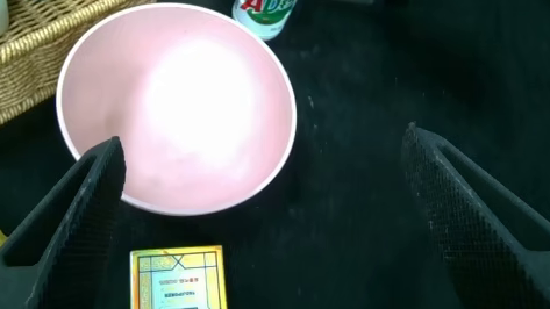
### Work out how far the bowl near (176, 106) is from the camera's viewpoint.
around 29.0 centimetres

### How far away does point (100, 7) sit from the point where this was shot?
around 24.1 centimetres

### camera distance: point (25, 80) less than point (309, 259)? (yes/no)
yes

### Give the depth of point (205, 48) relative to the camera.
around 28.1 centimetres

### From point (309, 259), how far is the bowl near (176, 106)?
around 15.7 centimetres

### How far back from the lens is point (250, 223)?
around 28.4 centimetres

### How far from the camera would you say point (270, 55) is?
around 26.5 centimetres

